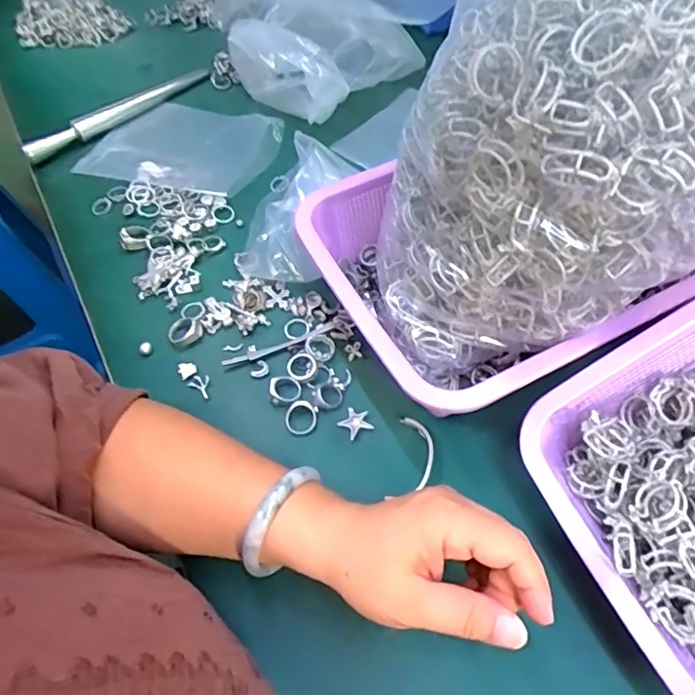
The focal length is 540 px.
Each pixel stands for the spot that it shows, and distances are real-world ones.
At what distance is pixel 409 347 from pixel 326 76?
313 millimetres

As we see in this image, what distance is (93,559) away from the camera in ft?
0.85

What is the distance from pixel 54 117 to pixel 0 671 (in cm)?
72.2

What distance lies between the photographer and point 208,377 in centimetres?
42.5

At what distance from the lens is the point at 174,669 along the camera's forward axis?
9.22 inches

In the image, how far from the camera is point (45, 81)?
27.67 inches

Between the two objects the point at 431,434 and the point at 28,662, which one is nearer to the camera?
the point at 28,662

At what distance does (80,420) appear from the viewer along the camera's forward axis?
0.31 meters

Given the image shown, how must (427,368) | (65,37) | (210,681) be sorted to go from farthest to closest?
(65,37) → (427,368) → (210,681)

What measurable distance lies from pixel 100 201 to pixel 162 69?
0.795ft

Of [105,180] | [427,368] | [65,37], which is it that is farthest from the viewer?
[65,37]

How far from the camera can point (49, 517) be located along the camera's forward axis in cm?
24.8

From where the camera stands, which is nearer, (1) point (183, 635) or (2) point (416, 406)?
(1) point (183, 635)

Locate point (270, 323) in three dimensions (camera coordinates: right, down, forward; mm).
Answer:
(-65, -20, 454)

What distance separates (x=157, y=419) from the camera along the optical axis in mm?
341

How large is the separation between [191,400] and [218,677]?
21.0cm

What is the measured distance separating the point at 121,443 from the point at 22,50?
615 millimetres

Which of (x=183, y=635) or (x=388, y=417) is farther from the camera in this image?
(x=388, y=417)

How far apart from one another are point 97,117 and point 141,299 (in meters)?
0.26

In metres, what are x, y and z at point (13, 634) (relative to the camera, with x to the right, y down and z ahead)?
(-0.123, 0.106, 0.199)

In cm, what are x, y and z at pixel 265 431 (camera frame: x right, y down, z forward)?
(-6.1, 6.2, 39.8)

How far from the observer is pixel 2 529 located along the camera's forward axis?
226mm

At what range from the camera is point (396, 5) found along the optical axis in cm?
64.8
